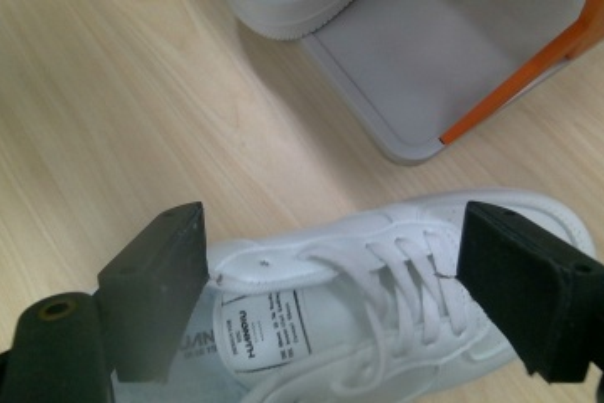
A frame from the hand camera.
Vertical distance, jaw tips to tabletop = 5.2 inches.
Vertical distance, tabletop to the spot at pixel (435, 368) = 2.6 inches.
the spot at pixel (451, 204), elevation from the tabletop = 2.2 inches.
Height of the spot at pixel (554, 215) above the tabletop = 2.3 inches.
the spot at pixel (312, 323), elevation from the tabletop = 2.7 inches.
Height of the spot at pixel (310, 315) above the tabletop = 2.7 inches.
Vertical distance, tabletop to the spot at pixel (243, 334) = 2.5 inches.
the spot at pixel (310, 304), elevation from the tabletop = 2.7 inches.
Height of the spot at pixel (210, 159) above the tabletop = 0.0 inches.
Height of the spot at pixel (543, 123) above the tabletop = 0.0 inches.
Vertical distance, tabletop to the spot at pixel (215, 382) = 1.7 inches.
